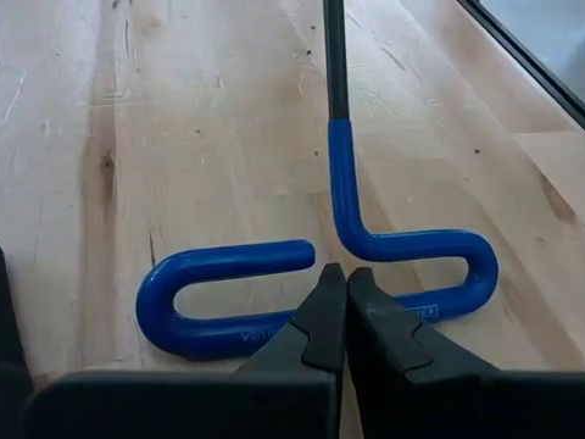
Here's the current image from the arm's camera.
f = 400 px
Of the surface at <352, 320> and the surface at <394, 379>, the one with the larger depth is the surface at <352, 320>.
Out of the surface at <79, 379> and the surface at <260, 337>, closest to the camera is the surface at <79, 379>.
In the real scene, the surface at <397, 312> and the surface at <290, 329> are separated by 2 cm, point to point.
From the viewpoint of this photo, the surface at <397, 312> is 8 cm away.
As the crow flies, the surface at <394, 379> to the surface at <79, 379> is 5 cm.
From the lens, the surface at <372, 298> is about 9 cm away.
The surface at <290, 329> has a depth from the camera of 7 cm.
